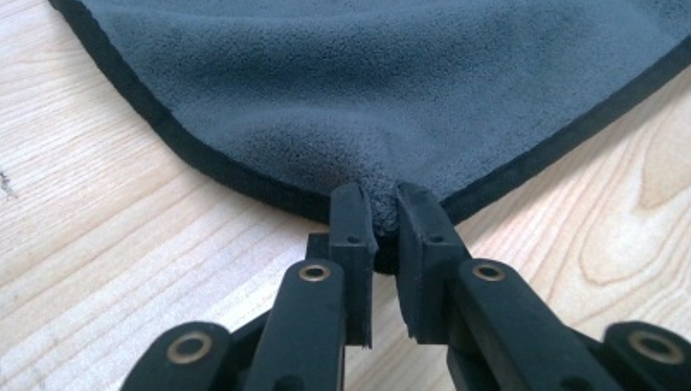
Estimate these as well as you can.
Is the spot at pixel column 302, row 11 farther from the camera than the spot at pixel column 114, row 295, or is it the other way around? spot at pixel column 302, row 11
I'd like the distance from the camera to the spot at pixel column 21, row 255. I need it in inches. 5.2
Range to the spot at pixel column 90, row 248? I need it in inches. 5.2
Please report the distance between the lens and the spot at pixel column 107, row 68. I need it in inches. 6.4
